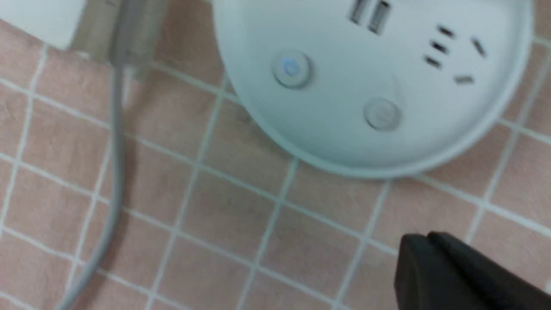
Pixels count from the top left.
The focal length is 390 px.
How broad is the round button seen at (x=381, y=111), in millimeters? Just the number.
16
